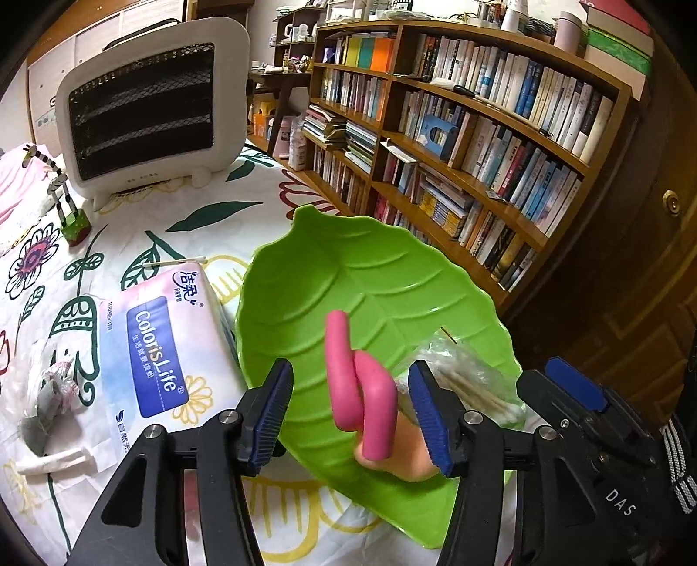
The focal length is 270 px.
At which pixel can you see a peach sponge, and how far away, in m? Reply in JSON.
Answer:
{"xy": [405, 453], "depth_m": 0.123}

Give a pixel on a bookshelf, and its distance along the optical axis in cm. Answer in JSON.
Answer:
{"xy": [479, 130], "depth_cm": 65.2}

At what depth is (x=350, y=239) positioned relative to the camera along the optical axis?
0.225 m

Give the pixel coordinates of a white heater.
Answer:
(148, 109)

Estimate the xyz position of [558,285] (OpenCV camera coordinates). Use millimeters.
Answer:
(739, -35, 739)

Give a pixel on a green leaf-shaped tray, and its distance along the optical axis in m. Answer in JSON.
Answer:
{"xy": [348, 278], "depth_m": 0.226}

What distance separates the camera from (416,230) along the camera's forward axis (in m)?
1.076

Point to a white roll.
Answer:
[52,461]

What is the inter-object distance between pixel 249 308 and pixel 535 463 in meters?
0.163

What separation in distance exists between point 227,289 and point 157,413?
12.7cm

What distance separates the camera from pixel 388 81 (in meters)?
0.793

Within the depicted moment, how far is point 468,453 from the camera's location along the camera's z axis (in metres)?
0.063

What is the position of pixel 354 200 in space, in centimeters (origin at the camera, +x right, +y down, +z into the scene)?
(2.7, -52.3, 140.8)

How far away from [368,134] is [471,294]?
1125 millimetres

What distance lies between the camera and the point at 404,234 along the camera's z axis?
0.711 ft

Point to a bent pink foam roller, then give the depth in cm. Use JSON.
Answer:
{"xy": [361, 392], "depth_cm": 11.9}

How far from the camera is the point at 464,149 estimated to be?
28.21 inches

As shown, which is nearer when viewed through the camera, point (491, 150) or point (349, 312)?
point (349, 312)

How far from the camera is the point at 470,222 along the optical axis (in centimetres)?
84.2

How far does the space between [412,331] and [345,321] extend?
72mm

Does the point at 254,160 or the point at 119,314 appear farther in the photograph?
the point at 254,160

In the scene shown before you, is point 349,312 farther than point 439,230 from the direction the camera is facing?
No

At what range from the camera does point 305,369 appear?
0.574 feet
